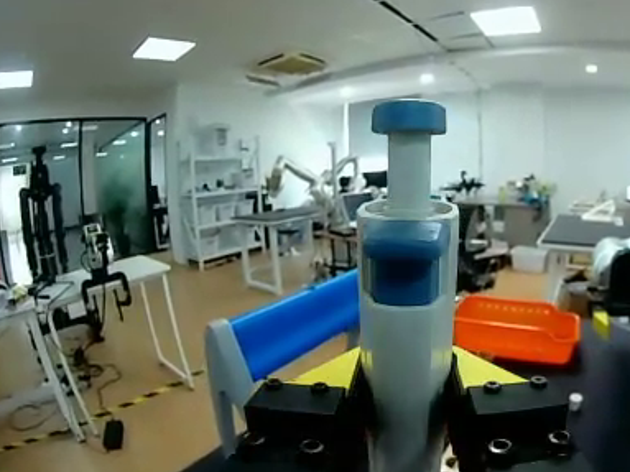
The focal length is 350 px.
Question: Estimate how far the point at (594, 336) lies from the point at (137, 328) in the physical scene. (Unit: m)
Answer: Close to 3.13 meters.

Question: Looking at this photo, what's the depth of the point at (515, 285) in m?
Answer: 3.03 meters from the camera.

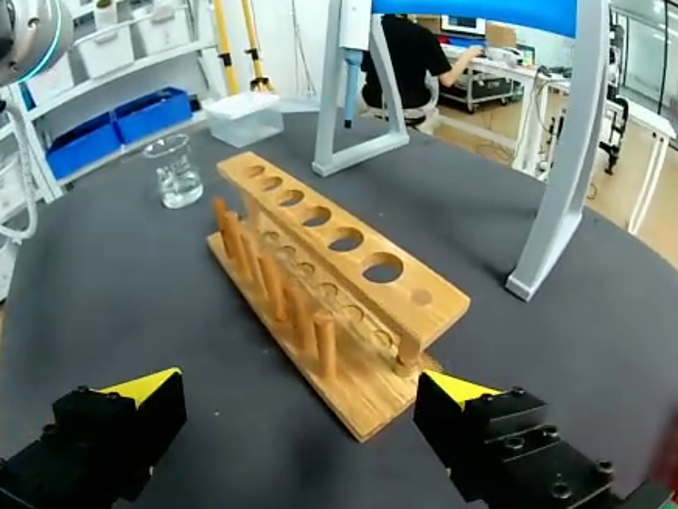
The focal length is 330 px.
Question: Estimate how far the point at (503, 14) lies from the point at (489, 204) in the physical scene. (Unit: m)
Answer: Close to 0.21 meters.

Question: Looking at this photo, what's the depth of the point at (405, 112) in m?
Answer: 1.68 meters from the camera.

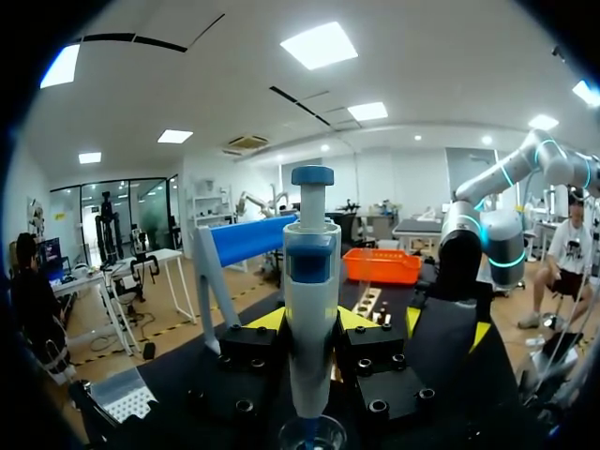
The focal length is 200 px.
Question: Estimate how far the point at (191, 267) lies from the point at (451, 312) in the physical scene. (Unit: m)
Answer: Close to 4.21 meters.

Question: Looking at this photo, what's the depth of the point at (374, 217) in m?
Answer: 4.02 meters from the camera.

